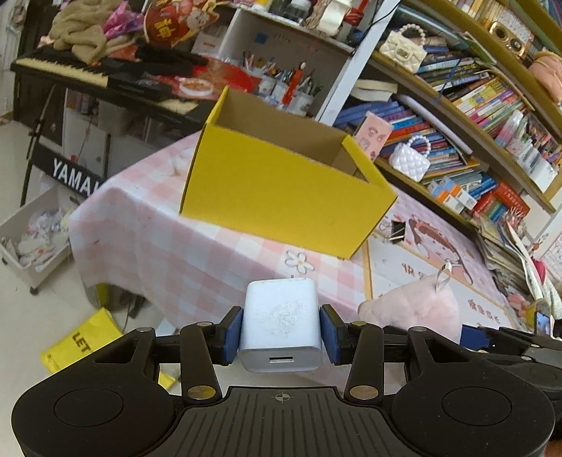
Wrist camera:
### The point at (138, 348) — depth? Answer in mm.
75

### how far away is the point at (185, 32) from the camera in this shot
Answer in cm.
67.9

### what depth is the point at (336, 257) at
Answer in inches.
15.0

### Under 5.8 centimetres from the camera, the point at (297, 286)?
No

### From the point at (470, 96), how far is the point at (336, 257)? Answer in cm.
77.9

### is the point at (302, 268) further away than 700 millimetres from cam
No

